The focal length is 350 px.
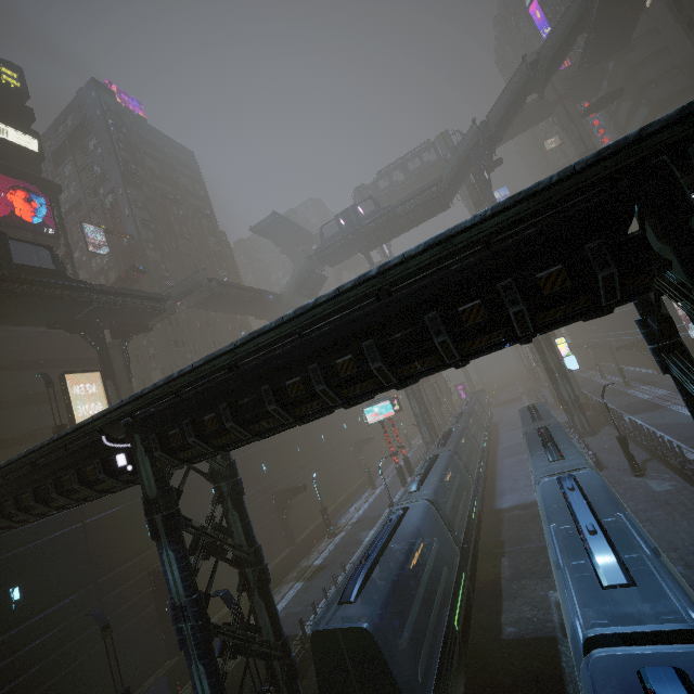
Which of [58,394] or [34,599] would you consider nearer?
[34,599]

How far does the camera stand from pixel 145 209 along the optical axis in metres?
45.4

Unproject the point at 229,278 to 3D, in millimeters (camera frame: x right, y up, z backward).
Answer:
(-18807, 11007, -55469)

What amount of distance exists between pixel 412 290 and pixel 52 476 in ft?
44.5

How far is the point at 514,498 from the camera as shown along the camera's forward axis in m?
26.9

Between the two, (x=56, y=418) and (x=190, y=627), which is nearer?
(x=190, y=627)

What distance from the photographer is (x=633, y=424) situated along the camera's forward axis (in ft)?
91.7

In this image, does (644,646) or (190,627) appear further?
(190,627)

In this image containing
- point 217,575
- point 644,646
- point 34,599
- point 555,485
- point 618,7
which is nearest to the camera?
point 644,646

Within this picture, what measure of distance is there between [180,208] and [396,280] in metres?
55.1

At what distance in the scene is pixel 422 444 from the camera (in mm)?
55562

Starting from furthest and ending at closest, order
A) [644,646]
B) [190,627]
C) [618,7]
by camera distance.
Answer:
[618,7]
[190,627]
[644,646]

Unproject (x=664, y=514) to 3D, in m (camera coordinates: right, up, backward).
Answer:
(15.25, -8.06, -16.69)

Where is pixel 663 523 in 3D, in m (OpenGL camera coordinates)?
(14.67, -8.18, -16.11)

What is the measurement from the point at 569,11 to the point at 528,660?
174 feet

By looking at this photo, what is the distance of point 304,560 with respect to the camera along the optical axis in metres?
27.0

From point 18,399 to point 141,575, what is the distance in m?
19.0

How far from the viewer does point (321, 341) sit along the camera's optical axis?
7.16 m

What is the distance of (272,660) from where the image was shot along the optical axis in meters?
11.5

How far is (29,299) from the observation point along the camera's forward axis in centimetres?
2206

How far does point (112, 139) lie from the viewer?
1774 inches

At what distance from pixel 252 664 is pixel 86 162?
5874cm

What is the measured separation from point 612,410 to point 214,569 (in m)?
36.3
